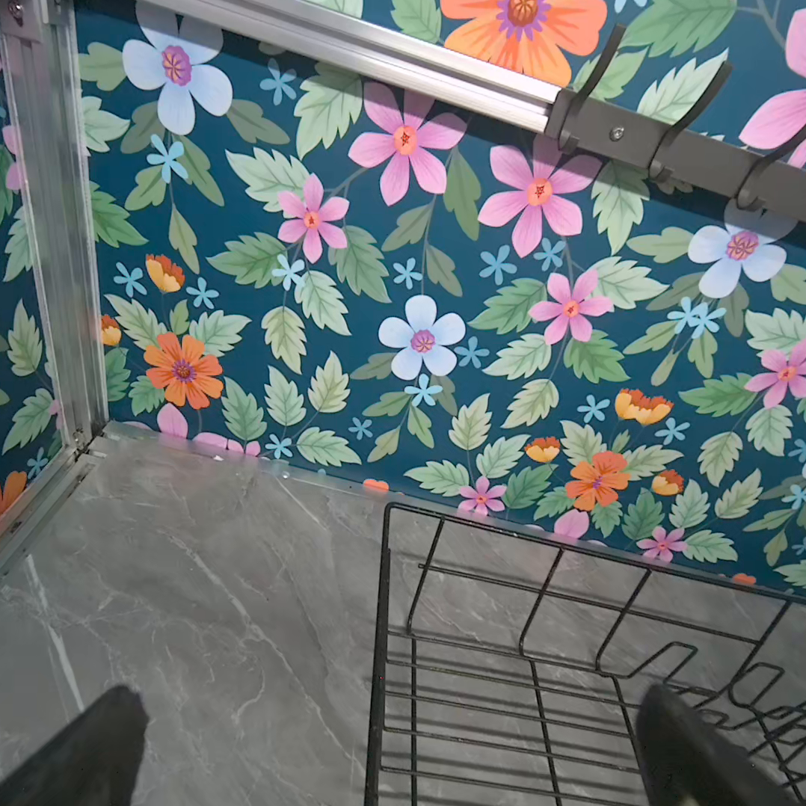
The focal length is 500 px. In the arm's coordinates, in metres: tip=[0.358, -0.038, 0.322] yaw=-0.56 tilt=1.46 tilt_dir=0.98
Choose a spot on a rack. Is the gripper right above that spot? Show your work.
Rack: at (503, 770)
Spot straight below the gripper: below the picture
Offset right in the picture ≈ 0.174 m
Offset up in the picture ≈ 0.141 m
Picture right, in the arm's axes = (cos(yaw), sin(yaw)) = (cos(-0.56), sin(-0.56)) = (0.847, -0.531)
Picture up, in the arm's axes = (-sin(yaw), cos(yaw)) = (0.531, 0.847)
Move = offset right × picture right + offset up × picture up = 0.174 × (0.847, -0.531) + 0.141 × (0.531, 0.847) = (0.222, 0.027) m
Goal = tip + move = (0.358, -0.038) + (0.222, 0.027) = (0.580, -0.011) m
Distance to move = √(0.222² + 0.027²) = 0.224 m
Lined up (within 0.02 m)? 0.224 ≥ 0.02, so no
